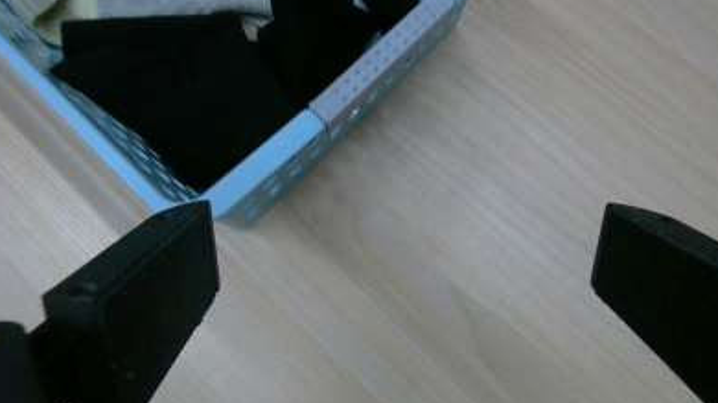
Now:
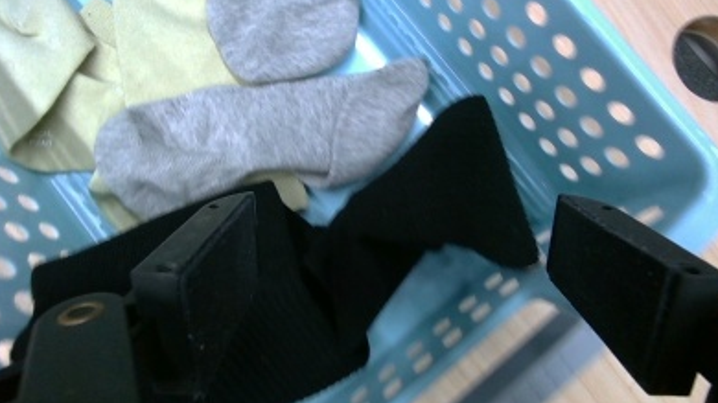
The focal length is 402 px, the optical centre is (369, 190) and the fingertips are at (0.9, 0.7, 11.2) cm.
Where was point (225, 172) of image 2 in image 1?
[196, 9]
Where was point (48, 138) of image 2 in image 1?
[60, 24]
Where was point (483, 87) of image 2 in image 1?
out of view
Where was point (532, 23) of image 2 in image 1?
out of view
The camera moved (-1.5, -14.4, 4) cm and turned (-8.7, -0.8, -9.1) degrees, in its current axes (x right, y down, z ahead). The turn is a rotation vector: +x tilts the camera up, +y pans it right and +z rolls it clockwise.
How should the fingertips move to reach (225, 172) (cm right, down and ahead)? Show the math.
Same point in image 1: (196, 9)
Lens distortion: small
Corrected for the turn = (196, 9) rotated by (8.7, 0.8, 9.1) degrees = (226, -97)
Shift in y = -97 - 172 = -269 px
Pixels from centre = -97 - 190 = -287 px
Depth = (focal length * move down - pixels from centre * move ahead) / shift = (402 * (-14.4) - (-287) * 4) / (-269) = (-5788.8 - (-1148)) / (-269) = -4640.8 / (-269) = 17.3 cm
Right of the camera = (x - centre x) * depth / focal length = (225 - 369) * 17.3 / 402 = -6.2 cm
Down from the camera = (y - centre y) * depth / focal length = (172 - 190) * 17.3 / 402 = -0.8 cm
From the fingertips = (right, down, depth) - fingertips = (-6.2, -0.8, 17.3) - (0.9, 0.7, 11.2) = (-7.1, -1.5, 6.1) cm
Between the fingers? no
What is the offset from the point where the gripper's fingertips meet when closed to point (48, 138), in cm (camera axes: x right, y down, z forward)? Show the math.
Same point in image 1: (60, 24)
Lens distortion: small
Corrected for the turn = (60, 24) rotated by (8.7, 0.8, 9.1) degrees = (79, -102)
Shift in y = -102 - 138 = -240 px
Pixels from centre = -102 - 190 = -292 px
Depth = (focal length * move down - pixels from centre * move ahead) / shift = (402 * (-14.4) - (-292) * 4) / (-240) = (-5788.8 - (-1168)) / (-240) = -4620.8 / (-240) = 19.3 cm
Right of the camera ~ -15.6 cm
Down from the camera ~ -2.5 cm
From the fingertips = (right, down, depth) - fingertips = (-15.6, -2.5, 19.3) - (0.9, 0.7, 11.2) = (-16.5, -3.2, 8.1) cm
Between the fingers? no
